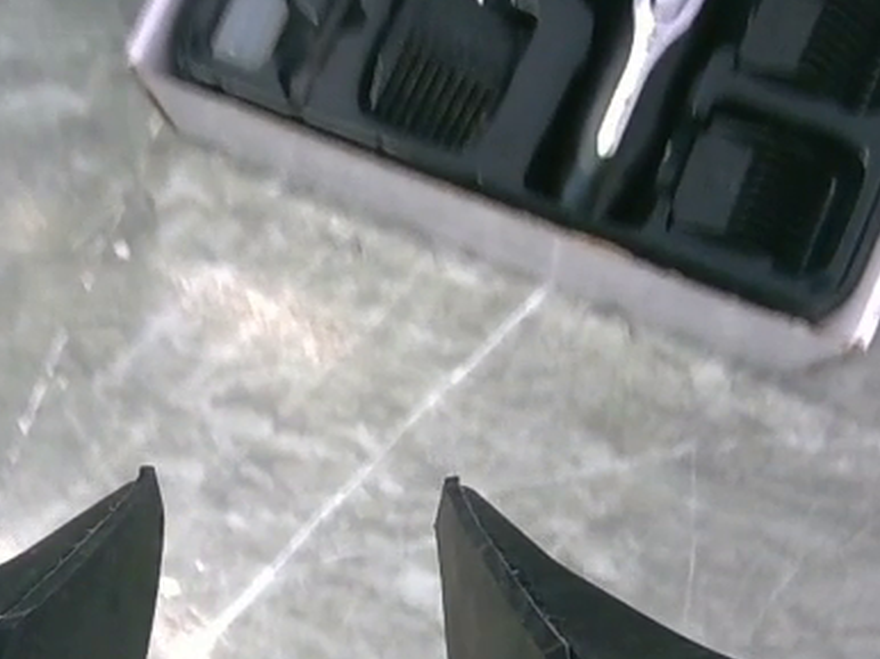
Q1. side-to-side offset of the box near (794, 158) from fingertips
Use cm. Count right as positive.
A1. 16.6

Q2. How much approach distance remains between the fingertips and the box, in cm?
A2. 18.1

